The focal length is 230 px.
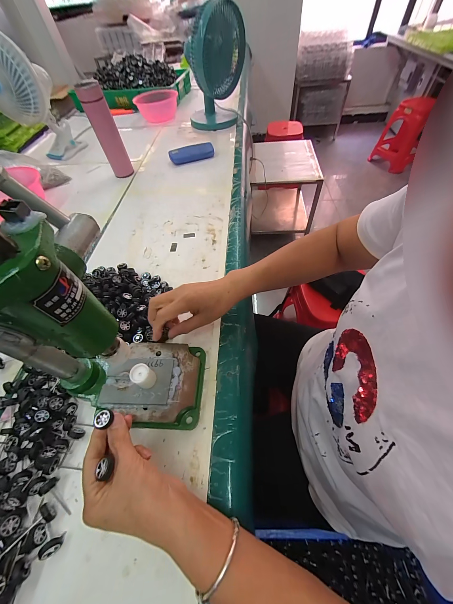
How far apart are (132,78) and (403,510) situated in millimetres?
1602

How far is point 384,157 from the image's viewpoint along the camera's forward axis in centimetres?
216.7

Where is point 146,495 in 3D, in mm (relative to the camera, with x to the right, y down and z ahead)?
(-73, 176, 209)

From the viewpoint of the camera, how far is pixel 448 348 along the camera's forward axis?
0.177 m

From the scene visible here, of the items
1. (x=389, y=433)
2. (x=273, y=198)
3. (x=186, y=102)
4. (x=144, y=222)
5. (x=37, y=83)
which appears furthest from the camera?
(x=273, y=198)

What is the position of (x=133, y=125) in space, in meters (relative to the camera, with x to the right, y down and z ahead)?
(-0.414, -0.785, 0.993)

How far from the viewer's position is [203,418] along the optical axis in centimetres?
32.1

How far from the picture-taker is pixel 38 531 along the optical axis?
0.844 ft

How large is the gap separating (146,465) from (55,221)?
0.799 ft

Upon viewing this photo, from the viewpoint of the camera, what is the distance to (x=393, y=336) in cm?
21.0

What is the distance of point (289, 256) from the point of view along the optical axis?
0.368 meters

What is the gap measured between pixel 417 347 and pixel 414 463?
8.7 centimetres

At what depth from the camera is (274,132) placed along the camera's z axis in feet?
5.419

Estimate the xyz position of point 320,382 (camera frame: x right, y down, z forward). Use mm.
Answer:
(140, 120, 340)

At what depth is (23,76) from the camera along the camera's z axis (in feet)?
2.075

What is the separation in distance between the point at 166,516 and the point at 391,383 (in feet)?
0.762

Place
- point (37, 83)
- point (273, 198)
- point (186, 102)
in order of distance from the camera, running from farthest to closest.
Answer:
point (273, 198) > point (186, 102) > point (37, 83)

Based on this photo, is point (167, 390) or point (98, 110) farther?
point (98, 110)

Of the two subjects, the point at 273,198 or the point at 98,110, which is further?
the point at 273,198

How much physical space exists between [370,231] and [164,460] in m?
0.390

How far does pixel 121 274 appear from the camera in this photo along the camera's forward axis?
43.9 centimetres

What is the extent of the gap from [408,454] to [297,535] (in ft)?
1.939

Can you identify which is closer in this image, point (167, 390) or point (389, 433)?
point (389, 433)
